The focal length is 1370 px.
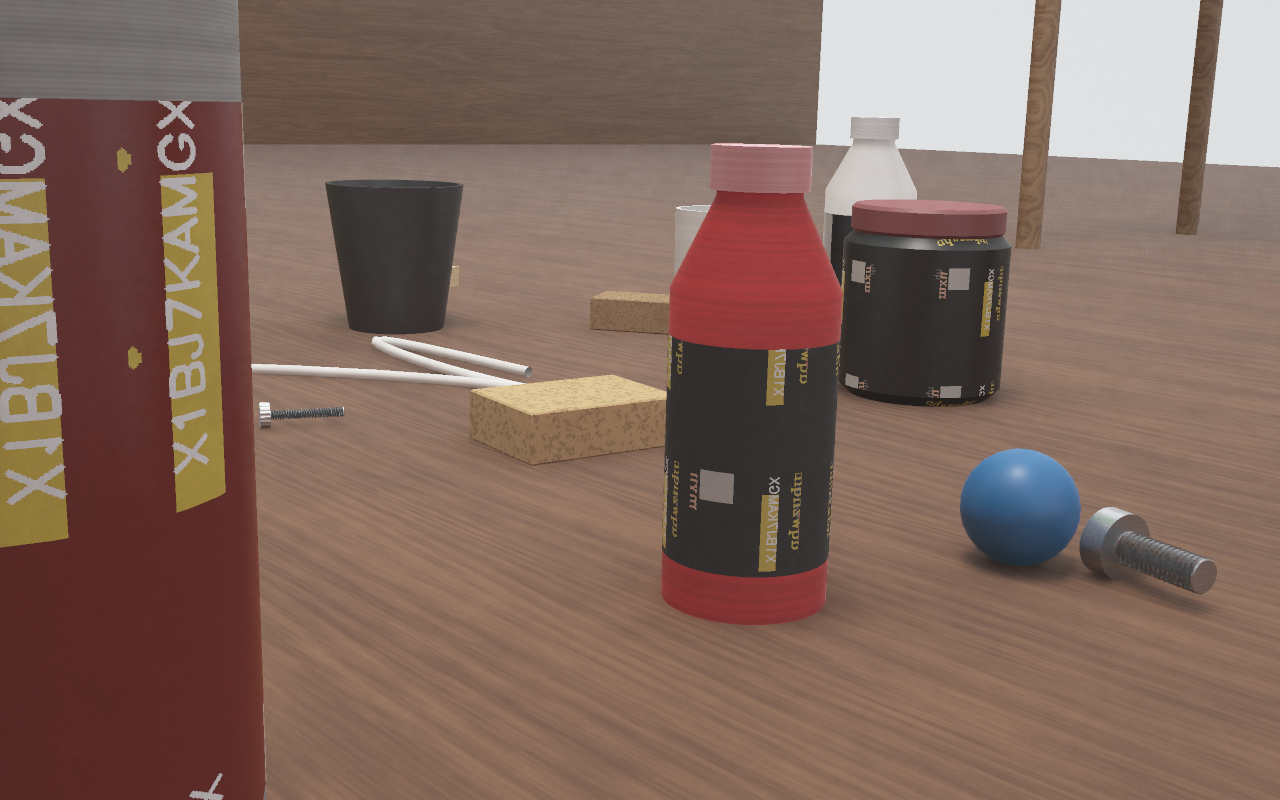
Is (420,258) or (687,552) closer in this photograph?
(687,552)

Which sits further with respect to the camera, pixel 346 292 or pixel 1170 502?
pixel 346 292

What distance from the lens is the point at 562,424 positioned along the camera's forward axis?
585 mm

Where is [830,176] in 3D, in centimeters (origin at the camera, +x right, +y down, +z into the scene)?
(44.2, -51.8, 317.0)

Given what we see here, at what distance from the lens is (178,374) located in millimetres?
185

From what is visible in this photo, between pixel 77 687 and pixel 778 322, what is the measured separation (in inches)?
9.67

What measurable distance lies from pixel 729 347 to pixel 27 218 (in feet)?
0.81

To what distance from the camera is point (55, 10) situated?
0.16 m

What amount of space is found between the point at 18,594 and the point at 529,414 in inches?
15.92

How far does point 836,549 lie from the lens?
481mm

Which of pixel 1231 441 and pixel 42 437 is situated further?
pixel 1231 441

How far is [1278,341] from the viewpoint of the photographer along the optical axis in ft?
3.15

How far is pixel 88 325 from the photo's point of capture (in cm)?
17.3

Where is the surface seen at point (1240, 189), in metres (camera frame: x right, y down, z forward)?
(1.339, -0.469, 3.049)

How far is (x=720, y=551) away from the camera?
0.41m

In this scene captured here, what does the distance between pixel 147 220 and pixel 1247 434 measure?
2.019 ft

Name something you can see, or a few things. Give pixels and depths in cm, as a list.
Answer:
- box [630,312]: 92.5 cm

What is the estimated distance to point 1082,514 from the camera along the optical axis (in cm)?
53.1
